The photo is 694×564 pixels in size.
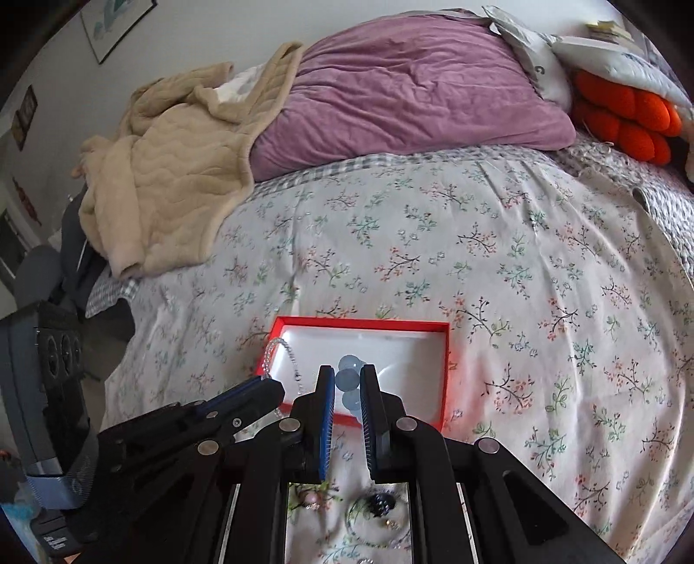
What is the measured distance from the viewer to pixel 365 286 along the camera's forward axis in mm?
343

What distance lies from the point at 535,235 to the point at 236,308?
1.466 feet

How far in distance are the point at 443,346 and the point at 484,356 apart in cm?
6.0

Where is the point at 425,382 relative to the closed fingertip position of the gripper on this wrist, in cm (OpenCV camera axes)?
(6.5, 3.0, 8.8)

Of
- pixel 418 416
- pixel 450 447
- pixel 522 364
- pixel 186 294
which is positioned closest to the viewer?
pixel 450 447

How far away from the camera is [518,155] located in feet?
1.292

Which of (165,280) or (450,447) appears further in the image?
(165,280)

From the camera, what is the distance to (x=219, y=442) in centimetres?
6.9

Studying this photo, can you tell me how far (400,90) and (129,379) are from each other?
842 mm

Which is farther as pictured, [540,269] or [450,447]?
[540,269]

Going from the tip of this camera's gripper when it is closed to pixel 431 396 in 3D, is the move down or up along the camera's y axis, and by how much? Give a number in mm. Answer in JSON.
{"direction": "down", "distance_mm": 40}

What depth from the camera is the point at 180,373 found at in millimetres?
349

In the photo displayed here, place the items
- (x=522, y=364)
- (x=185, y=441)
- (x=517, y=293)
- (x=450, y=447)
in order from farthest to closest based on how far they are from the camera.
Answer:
(x=517, y=293)
(x=522, y=364)
(x=185, y=441)
(x=450, y=447)

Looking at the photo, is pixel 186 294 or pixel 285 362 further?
pixel 186 294

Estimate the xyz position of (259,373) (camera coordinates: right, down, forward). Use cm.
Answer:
(-8.8, 6.8, 25.0)

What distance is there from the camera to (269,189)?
0.539 m

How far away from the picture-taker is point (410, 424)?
0.262 ft

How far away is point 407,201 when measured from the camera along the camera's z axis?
1.214ft

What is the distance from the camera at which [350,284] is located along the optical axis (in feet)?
1.165

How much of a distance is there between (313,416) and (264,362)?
7.47 inches

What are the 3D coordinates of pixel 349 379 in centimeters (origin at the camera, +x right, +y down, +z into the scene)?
(0.1, 3.8, 13.2)

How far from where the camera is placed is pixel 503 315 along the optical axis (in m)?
0.262

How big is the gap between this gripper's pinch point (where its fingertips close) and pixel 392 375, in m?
0.114

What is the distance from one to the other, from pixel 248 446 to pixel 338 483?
19.1 cm

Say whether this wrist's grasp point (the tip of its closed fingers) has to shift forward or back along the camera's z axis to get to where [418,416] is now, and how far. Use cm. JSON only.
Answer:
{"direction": "forward", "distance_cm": 7.1}

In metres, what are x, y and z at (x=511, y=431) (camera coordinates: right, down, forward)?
(0.149, 0.115, 0.192)

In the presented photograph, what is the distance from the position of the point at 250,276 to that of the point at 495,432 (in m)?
0.403
